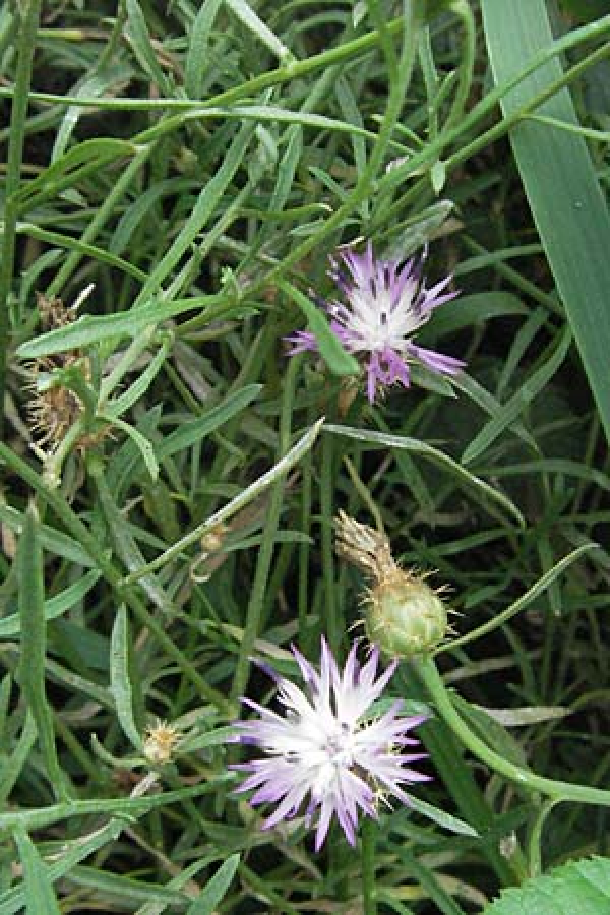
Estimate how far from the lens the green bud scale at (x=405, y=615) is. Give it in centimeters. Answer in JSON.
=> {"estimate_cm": 39.4}
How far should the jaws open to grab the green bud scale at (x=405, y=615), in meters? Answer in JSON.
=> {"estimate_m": 0.014}
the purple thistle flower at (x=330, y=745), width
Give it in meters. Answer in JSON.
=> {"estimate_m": 0.034}
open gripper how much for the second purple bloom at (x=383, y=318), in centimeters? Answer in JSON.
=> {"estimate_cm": 2.9}
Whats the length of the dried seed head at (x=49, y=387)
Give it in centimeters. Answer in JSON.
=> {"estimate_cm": 2.6}
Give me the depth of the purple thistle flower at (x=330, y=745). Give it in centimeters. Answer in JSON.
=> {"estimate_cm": 38.6}
